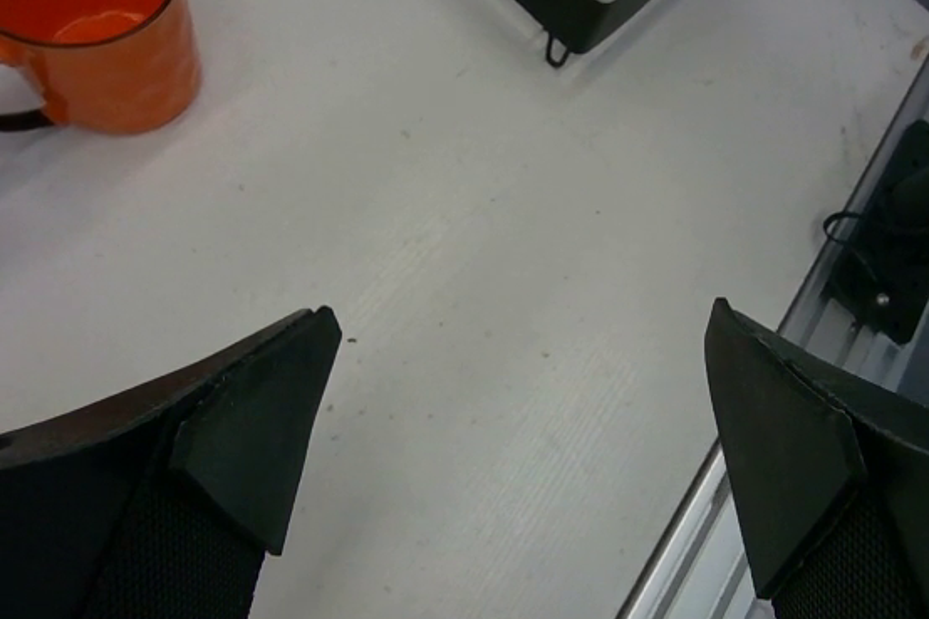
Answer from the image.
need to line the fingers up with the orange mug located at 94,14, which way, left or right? Left.
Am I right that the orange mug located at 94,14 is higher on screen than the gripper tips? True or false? True.
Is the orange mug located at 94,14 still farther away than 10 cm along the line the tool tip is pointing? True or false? True.
